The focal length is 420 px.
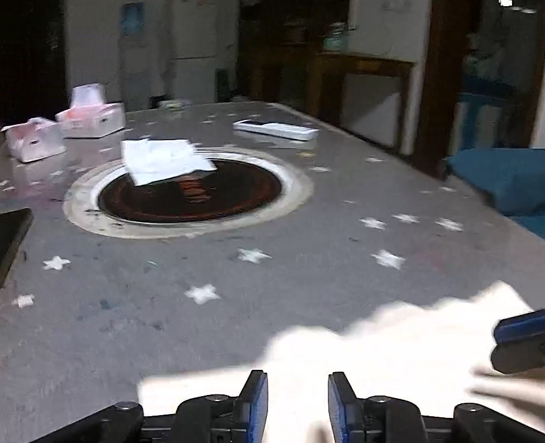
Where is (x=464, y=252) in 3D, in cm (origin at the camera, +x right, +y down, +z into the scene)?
(19.2, 2.7, 38.5)

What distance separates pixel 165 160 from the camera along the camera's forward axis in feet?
1.999

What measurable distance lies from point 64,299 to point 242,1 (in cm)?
510.0

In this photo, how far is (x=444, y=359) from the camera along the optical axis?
237 millimetres

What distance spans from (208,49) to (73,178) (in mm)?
4254

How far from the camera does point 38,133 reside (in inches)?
25.44

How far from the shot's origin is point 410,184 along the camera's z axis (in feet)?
1.836

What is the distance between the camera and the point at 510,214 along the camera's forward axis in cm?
122.6

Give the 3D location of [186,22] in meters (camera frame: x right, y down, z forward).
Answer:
(-0.947, -2.193, 4.118)

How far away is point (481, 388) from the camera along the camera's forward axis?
0.212m

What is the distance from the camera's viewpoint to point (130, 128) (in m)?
0.831

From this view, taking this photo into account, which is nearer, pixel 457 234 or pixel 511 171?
pixel 457 234

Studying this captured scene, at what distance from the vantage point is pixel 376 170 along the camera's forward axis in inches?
23.93

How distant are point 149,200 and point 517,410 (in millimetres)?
439

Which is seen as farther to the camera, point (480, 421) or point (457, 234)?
point (457, 234)

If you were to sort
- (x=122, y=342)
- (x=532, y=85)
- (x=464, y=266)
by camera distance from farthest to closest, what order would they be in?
(x=532, y=85) → (x=464, y=266) → (x=122, y=342)

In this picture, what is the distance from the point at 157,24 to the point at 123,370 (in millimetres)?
4887

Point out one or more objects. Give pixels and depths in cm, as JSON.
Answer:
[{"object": "white paper", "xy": [164, 158], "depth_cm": 61.3}, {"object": "white remote", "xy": [276, 129], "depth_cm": 76.1}, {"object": "grey star-printed counter", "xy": [195, 279], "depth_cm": 32.9}, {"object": "round black inset plate", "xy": [189, 195], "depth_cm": 50.5}]
